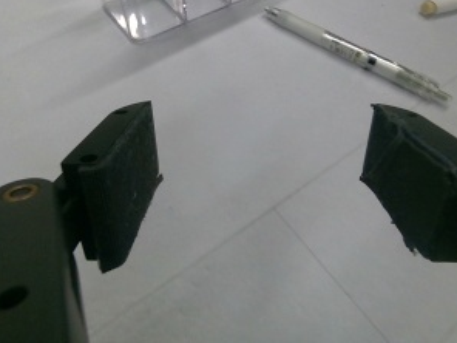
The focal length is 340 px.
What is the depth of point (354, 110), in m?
0.215
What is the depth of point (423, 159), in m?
0.084
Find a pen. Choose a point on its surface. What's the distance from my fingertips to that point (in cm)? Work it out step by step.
Where the fingertips would meet: at (254, 143), depth ≈ 10.8 cm
Pen: at (355, 51), depth ≈ 23.3 cm
Ahead = object depth - fingertip depth = 23.3 - 10.8 = 12.5 cm
Right of the fingertips ≈ 7.7 cm
Down from the fingertips ≈ -7.0 cm
Distance = sqrt(ahead^2 + right^2 + down^2) = sqrt(12.5^2 + 7.7^2 + (-7.0)^2) = 16.3 cm
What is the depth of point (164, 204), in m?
0.174
